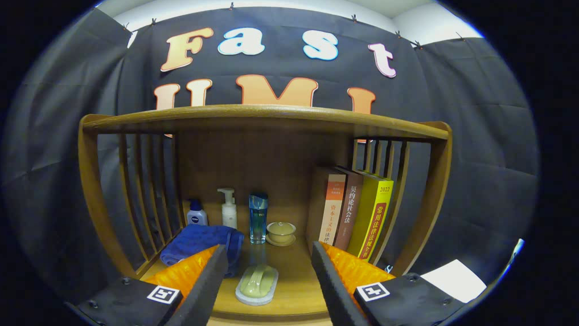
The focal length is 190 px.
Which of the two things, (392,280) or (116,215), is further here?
(116,215)

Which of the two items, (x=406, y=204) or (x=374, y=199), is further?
(x=406, y=204)

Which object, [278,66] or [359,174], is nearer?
[359,174]

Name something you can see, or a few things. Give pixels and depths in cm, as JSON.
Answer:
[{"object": "pump bottle", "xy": [228, 208], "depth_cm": 51.7}, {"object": "shelf", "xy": [262, 118], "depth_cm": 19.8}, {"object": "countertop", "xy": [290, 296], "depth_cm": 29.9}, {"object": "taller bottle", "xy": [257, 219], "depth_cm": 51.0}, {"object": "folded towel", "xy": [201, 245], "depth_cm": 36.5}, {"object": "small bowl", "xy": [280, 231], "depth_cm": 49.9}]

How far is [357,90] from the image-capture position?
2.492 feet

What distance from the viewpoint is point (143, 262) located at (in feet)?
0.943

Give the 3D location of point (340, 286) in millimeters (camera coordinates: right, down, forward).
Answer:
(30, 74, 76)

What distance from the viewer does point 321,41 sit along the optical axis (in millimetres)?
710

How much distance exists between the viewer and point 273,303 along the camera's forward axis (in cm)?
27.1

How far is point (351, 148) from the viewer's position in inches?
22.31

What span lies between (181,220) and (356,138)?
635 mm

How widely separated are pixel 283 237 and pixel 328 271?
43.8 centimetres

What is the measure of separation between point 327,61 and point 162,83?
76.3cm

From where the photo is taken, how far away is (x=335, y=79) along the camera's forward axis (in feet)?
2.421

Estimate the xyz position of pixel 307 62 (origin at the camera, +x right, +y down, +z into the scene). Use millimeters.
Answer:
(92, -507, 710)

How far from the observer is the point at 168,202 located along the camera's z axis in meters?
0.449

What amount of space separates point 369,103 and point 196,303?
925mm

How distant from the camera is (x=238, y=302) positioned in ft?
0.854
